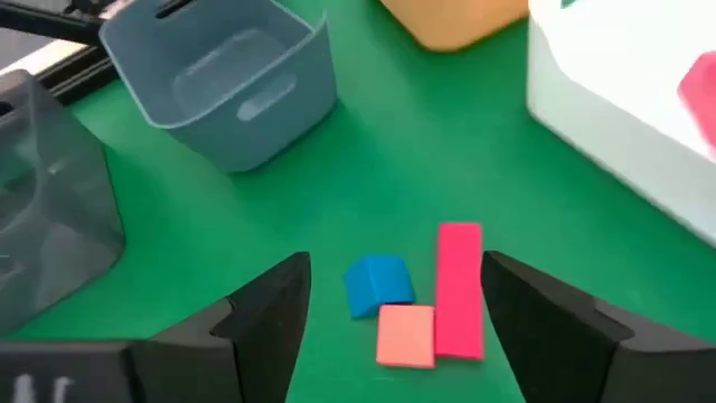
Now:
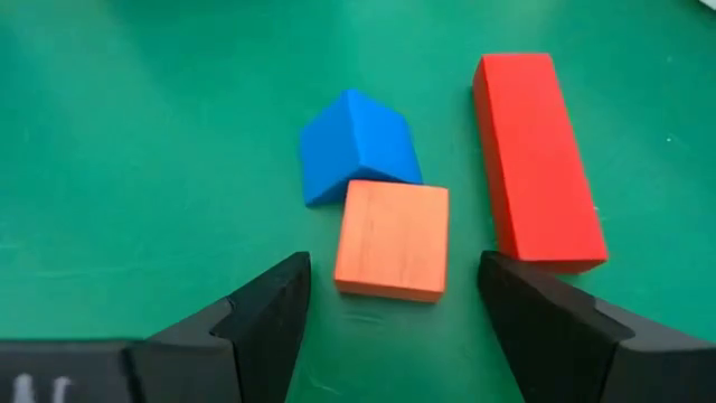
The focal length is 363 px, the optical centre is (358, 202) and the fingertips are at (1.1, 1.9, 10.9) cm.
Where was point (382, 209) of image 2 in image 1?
[399, 319]
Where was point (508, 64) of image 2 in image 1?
[454, 229]
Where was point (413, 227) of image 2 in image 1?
[414, 331]
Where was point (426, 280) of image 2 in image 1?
[423, 359]
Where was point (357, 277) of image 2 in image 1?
[385, 359]
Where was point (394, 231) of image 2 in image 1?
[404, 334]
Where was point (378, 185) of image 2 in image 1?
[397, 306]
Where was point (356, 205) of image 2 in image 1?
[385, 317]
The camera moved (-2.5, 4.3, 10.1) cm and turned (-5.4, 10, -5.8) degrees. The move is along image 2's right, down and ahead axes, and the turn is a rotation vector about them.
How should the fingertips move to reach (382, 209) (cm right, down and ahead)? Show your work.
In image 1: (399, 319)
Lens distortion: small
With the camera's turn undone = (399, 319) rotated by (5.4, -10, 5.8) degrees = (325, 282)
Parallax in y = 282 − 209 = 73 px
Pixels from centre = 282 − 202 = 80 px
Depth = (focal length × move down − pixels from centre × move ahead) / parallax = (363 × 4.3 − 80 × 10.1) / 73 = (1560.9 − 808) / 73 = 752.9 / 73 = 10.3 cm
Right of the camera = (x − centre x) × depth / focal length = (382 − 358) × 10.3 / 363 = 0.7 cm
Down from the camera = (y − centre y) × depth / focal length = (209 − 202) × 10.3 / 363 = 0.2 cm
Offset = (right, down, depth) − fingertips = (0.7, 0.2, 10.3) − (1.1, 1.9, 10.9) = (-0.4, -1.7, -0.6) cm
Between the fingers? maybe
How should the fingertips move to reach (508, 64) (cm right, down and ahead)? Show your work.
In image 1: (454, 229)
Lens distortion: small
With the camera's turn undone = (454, 229) rotated by (5.4, -10, 5.8) degrees = (387, 201)
Parallax in y = 201 − 64 = 137 px
Pixels from centre = 201 − 202 = -1 px
Depth = (focal length × move down − pixels from centre × move ahead) / parallax = (363 × 4.3 − (-1) × 10.1) / 137 = (1560.9 − (-10.1)) / 137 = 1571 / 137 = 11.5 cm
Right of the camera = (x − centre x) × depth / focal length = (508 − 358) × 11.5 / 363 = 4.8 cm
Down from the camera = (y − centre y) × depth / focal length = (64 − 202) × 11.5 / 363 = -4.4 cm
Offset = (right, down, depth) − fingertips = (4.8, -4.4, 11.5) − (1.1, 1.9, 10.9) = (3.7, -6.3, 0.6) cm
Between the fingers? no
